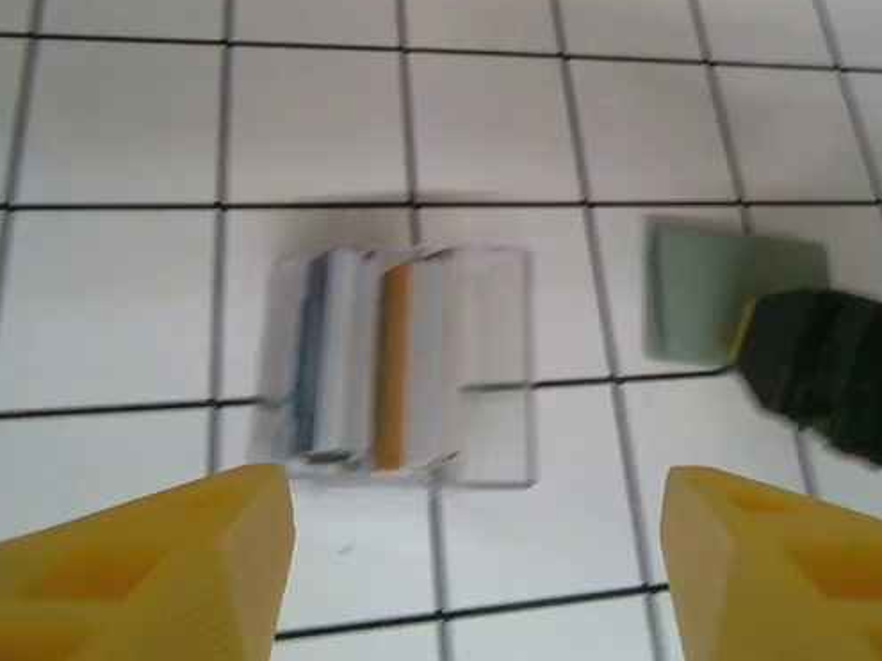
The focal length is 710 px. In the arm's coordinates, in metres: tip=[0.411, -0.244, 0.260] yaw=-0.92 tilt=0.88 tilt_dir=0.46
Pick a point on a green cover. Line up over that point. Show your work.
Green cover: at (706, 271)
Spot straight below the gripper: (348, 524)
Error right in the image ≈ 0.193 m
Error up in the image ≈ 0.136 m
Image right, in the arm's axes = (cos(yaw), sin(yaw)) = (cos(-0.92), sin(-0.92)) = (0.606, -0.796)
Image up, in the arm's axes = (-sin(yaw), cos(yaw)) = (0.796, 0.606)
Move = error right × image right + error up × image up = 0.193 × (0.606, -0.796) + 0.136 × (0.796, 0.606) = (0.225, -0.071) m
Target = tip + move = (0.411, -0.244) + (0.225, -0.071) = (0.636, -0.315) m
Distance to move = √(0.225² + (-0.071)²) = 0.236 m
Lined up already (within 0.02 m)? 0.236 ≥ 0.02, so no
